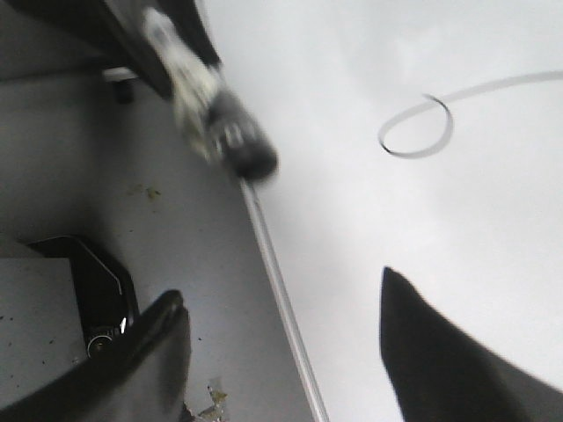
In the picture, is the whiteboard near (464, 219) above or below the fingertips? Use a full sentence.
The whiteboard near (464, 219) appears above the fingertips in the picture.
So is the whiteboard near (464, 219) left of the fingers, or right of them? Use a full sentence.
The side of the gripper that the whiteboard near (464, 219) is on is the right.
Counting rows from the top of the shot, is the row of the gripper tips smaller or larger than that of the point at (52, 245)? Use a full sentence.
The row number is larger for the gripper tips.
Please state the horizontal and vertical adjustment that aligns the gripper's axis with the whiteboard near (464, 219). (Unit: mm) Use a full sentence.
The in-plane displacement from the gripper axis to the whiteboard near (464, 219) amounts to 128 mm to the right and 51 mm down.
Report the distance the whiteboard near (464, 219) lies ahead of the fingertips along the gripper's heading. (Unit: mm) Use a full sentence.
Along where the gripper points, the separation between its tips and the whiteboard near (464, 219) is 190 mm.
